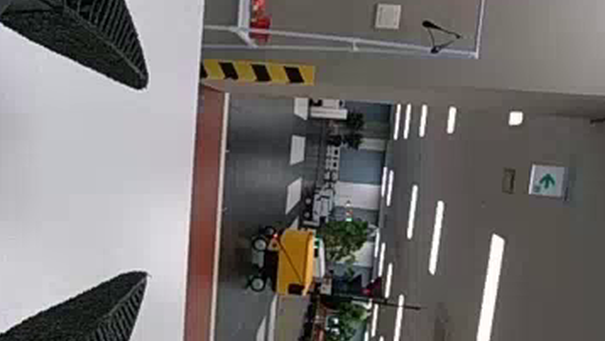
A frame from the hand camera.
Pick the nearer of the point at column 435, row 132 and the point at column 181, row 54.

the point at column 181, row 54

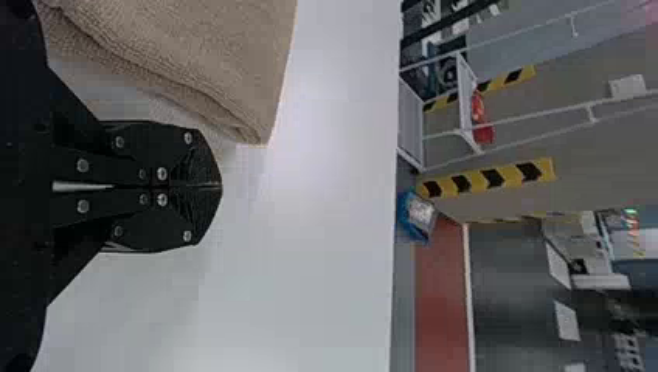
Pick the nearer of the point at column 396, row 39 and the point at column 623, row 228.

the point at column 396, row 39

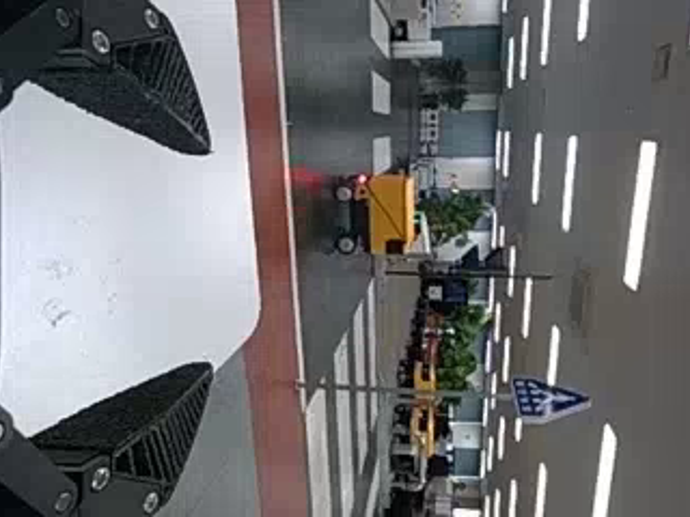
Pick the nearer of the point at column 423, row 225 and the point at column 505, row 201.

the point at column 423, row 225

